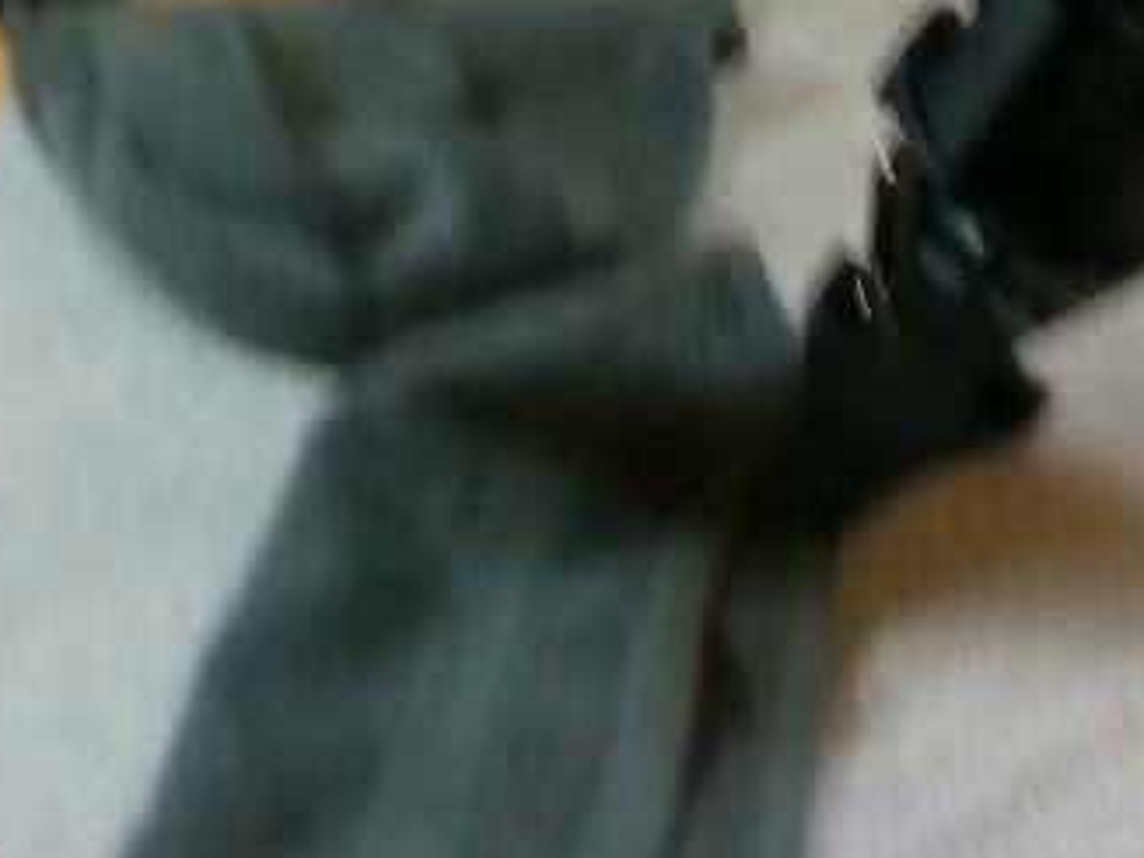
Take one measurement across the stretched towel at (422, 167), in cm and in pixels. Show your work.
True size ≈ 21.4 cm
Edge pixels: (66, 179), (706, 158)
Size in the image = √((706 - 66)² + (179 - 158)²) = 640 px
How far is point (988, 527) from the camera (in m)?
0.591
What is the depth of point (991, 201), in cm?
42.3
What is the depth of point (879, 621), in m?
0.561
